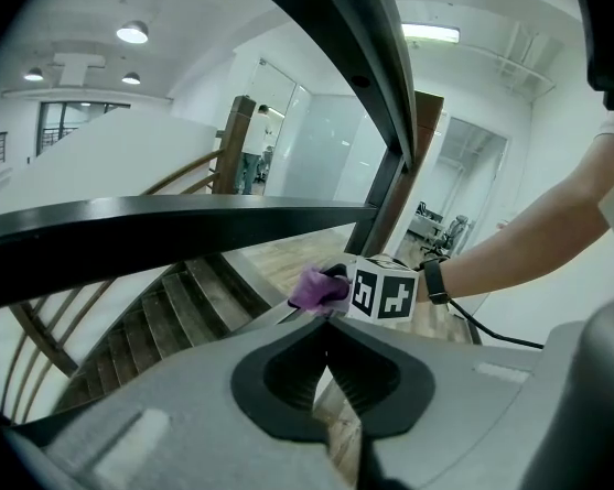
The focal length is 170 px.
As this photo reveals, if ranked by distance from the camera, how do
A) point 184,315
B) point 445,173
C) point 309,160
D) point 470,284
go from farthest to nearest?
1. point 445,173
2. point 309,160
3. point 184,315
4. point 470,284

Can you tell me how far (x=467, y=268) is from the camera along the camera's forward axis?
0.184 metres

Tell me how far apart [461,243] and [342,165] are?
2715 mm

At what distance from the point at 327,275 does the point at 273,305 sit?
2.387ft

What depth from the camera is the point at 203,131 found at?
1.068 m

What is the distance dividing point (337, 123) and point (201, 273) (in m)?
2.904

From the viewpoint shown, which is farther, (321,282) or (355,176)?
(355,176)

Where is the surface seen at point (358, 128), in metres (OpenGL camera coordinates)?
(0.793, 1.859, -2.211)

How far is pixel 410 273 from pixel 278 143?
3.239 meters

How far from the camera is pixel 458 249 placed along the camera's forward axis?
2.493 metres

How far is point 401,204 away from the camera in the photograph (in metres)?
0.545

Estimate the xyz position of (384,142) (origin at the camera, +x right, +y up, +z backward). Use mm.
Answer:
(1118, 1518, -2047)

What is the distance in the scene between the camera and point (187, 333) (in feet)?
3.001

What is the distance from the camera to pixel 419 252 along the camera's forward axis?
3.119 metres

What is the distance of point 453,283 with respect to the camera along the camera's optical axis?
20.0 centimetres

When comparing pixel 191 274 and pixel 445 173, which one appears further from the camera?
pixel 445 173

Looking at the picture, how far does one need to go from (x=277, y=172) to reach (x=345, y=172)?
133.8cm

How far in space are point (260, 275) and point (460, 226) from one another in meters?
3.810

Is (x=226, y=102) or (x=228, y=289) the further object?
(x=226, y=102)

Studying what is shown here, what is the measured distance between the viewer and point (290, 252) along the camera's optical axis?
1.667m

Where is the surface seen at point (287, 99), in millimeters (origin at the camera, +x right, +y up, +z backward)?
(-410, 2582, -2377)

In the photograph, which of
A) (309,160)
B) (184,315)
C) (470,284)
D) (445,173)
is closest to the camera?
(470,284)

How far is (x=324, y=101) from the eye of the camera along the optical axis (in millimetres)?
2425
